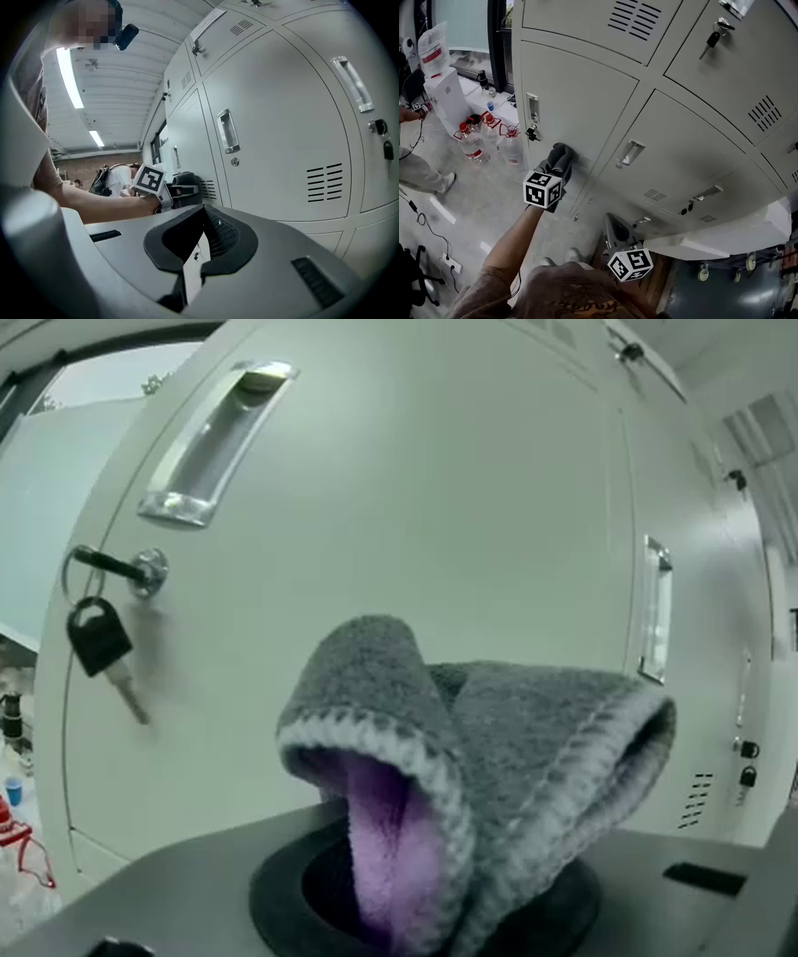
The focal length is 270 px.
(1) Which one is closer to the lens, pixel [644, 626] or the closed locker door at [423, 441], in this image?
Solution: The closed locker door at [423, 441] is the nearer one.
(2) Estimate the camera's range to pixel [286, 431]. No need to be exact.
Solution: Somewhere near 11 cm.
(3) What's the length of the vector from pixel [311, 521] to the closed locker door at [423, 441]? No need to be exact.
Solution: My estimate is 7 cm.
